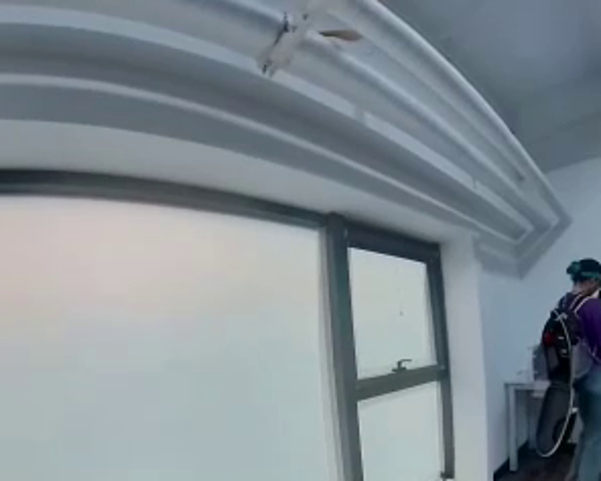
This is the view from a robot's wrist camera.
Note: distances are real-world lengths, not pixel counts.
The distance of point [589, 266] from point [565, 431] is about 1.01 m.
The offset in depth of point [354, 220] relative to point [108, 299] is 0.66 m.
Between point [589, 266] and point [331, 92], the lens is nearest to point [331, 92].
